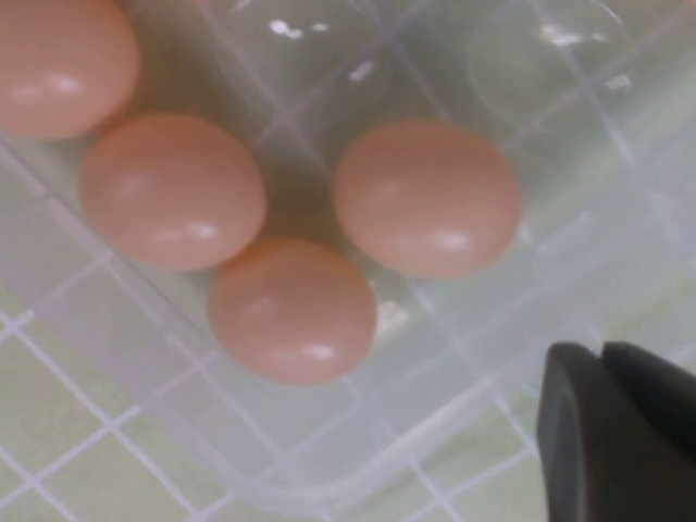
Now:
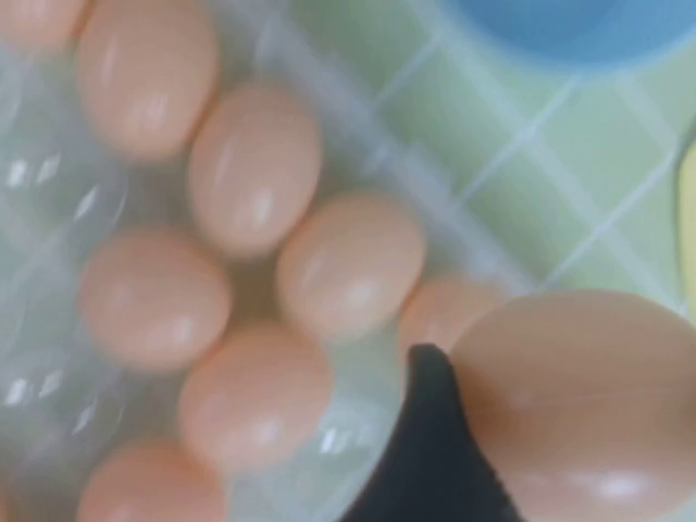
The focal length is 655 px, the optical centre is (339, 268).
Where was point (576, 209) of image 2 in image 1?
out of view
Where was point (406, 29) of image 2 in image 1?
out of view
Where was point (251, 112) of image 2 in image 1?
out of view
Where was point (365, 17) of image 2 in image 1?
out of view
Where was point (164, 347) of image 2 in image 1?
out of view
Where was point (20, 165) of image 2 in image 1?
out of view
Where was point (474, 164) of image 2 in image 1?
out of view
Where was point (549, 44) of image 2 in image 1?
out of view
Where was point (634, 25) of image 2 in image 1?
out of view
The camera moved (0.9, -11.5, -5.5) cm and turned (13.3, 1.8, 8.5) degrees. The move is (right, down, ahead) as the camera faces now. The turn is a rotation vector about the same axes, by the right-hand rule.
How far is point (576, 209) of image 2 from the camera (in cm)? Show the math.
In image 1: out of view, so can't triangulate
Depth by eye ≈ 26.3 cm
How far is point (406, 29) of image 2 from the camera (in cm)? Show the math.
In image 1: out of view, so can't triangulate
Depth by eye ≈ 25.2 cm
